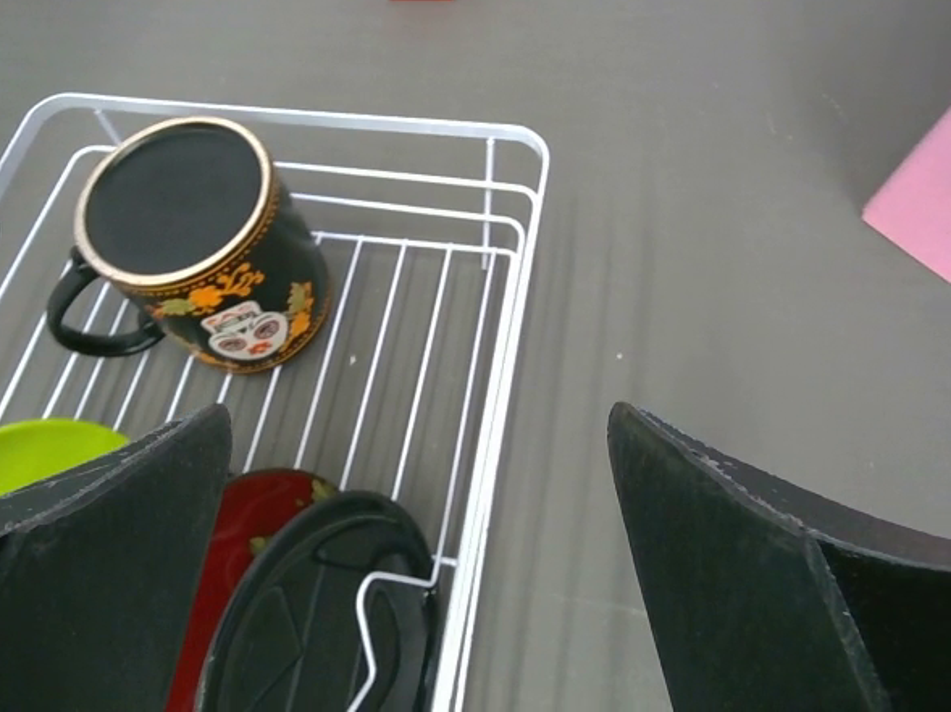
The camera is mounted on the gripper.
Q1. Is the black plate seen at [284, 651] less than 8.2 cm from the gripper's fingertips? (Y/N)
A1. N.

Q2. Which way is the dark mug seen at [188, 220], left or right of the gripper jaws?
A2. Left.

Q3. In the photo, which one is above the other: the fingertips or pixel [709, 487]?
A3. The fingertips.

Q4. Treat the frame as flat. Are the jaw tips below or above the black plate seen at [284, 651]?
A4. Above.

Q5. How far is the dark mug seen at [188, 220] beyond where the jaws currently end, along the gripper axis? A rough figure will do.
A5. 16 cm.

